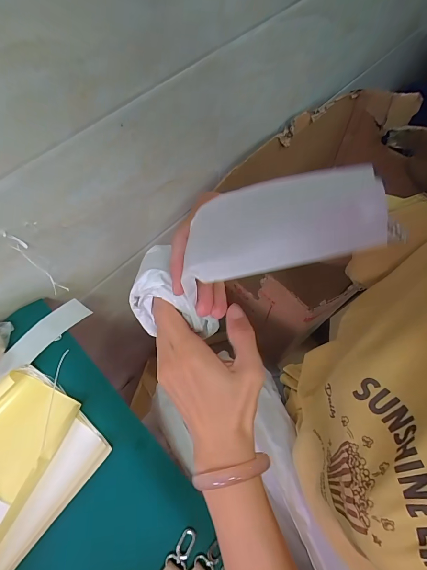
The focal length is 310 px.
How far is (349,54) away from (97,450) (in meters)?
1.063

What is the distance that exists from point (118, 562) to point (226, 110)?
0.709 meters

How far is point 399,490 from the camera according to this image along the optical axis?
20.3 cm

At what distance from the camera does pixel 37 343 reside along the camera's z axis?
48.1cm

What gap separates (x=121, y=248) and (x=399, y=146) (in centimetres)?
77.1

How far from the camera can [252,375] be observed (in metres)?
0.230

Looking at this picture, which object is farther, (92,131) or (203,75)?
(203,75)

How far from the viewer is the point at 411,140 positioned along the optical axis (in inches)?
30.58

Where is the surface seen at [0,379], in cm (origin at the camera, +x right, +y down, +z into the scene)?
(-29.6, 13.2, 43.1)

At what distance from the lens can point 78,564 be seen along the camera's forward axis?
362 millimetres

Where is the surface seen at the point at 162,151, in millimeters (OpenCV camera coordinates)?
(-87, -227, 526)

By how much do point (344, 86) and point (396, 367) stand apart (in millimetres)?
998

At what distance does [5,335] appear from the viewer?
47.1cm

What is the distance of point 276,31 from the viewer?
556 mm

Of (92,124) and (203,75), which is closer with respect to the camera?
(92,124)

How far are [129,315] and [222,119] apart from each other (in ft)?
1.692

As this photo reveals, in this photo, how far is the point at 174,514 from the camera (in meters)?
0.384

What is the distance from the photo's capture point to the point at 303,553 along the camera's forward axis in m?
0.395

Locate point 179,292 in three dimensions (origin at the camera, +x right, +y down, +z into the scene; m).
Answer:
(-0.024, 0.006, 0.218)

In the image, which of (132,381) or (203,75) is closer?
(203,75)

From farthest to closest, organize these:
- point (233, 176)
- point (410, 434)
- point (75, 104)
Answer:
point (233, 176) → point (75, 104) → point (410, 434)

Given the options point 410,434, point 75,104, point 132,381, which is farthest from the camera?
point 132,381

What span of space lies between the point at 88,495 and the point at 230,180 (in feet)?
1.977
